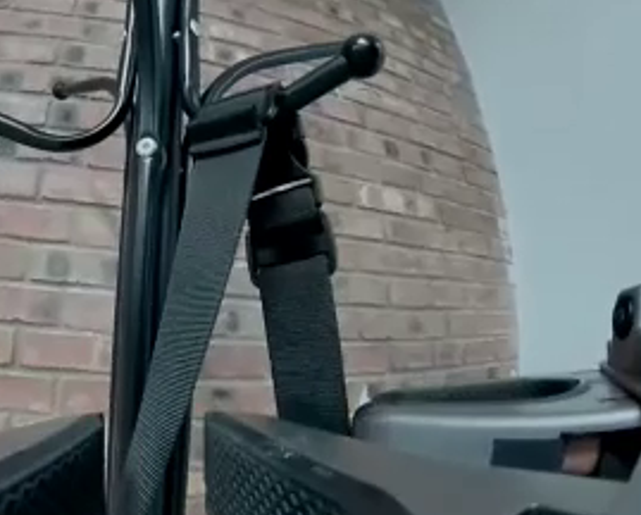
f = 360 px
Question: Give me the range from the camera to the black coat rack at (153, 115). (Unit: cm)
Answer: ~17.7 cm

Question: Depth estimate for the point at (358, 432), please. (Unit: cm)
Answer: ~14.5 cm

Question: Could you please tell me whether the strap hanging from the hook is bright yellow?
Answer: No, it's dark grey or black

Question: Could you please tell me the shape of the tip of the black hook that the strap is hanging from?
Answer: Round, like a ball

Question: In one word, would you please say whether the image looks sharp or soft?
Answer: Soft

Question: Looking at this photo, what's the depth of the point at (272, 196) (cm)?
Answer: ~18.0 cm

